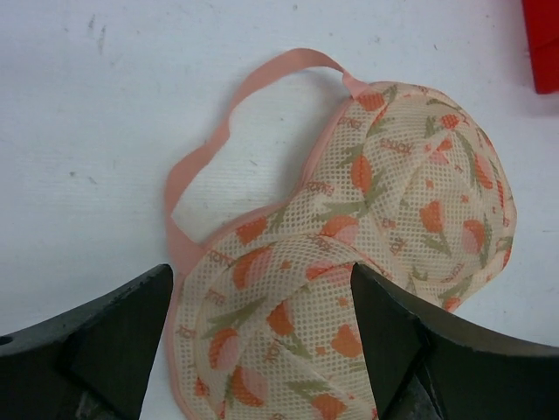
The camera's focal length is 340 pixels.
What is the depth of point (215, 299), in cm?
21.1
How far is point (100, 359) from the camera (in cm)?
8.6
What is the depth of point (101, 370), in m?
0.086
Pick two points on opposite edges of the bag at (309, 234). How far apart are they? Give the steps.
Actual size ≈ 26.0 cm
Edge pixels: (168, 234), (512, 234)
Size in the image = 512 - 168 = 344 px
